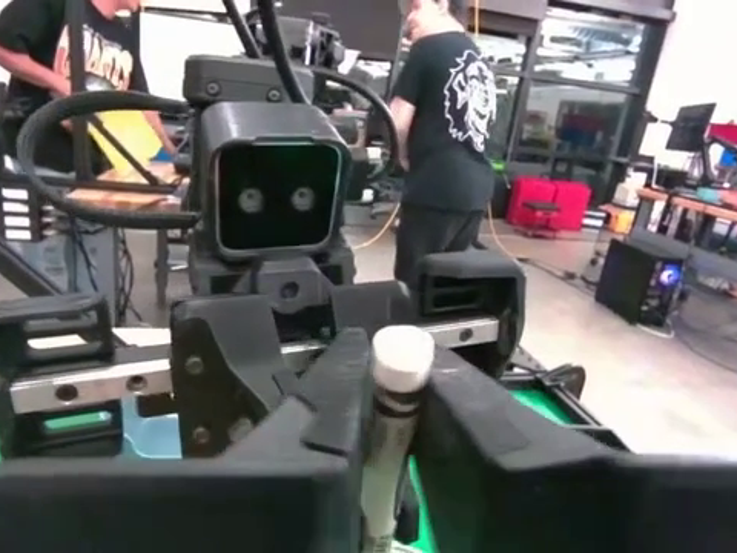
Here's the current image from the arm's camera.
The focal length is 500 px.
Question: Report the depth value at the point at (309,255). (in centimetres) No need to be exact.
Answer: Looks like 19 centimetres.

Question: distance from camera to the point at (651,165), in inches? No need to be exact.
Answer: Somewhere near 163 inches.

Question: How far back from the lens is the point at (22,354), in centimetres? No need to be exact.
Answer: 15 centimetres or so.

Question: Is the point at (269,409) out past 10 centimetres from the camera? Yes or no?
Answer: yes

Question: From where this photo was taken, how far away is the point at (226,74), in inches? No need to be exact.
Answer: I'd say 8 inches.

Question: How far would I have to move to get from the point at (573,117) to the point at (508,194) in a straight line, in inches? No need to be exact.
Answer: About 46 inches apart.

